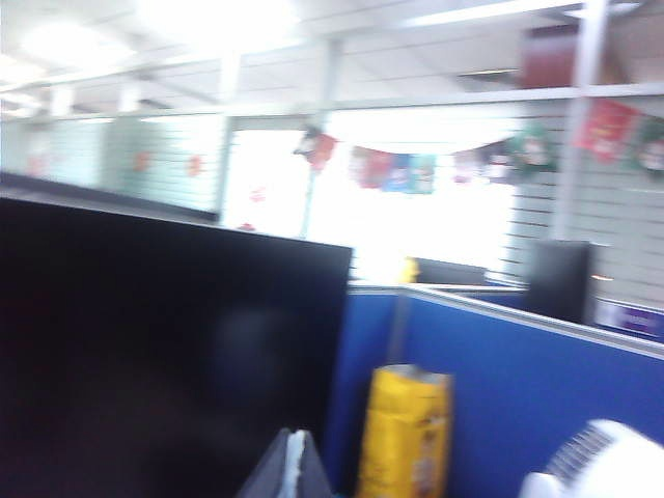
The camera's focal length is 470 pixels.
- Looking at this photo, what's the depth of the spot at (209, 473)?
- 18.2 in.
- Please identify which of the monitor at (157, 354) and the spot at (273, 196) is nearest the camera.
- The monitor at (157, 354).
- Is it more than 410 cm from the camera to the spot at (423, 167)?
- No.
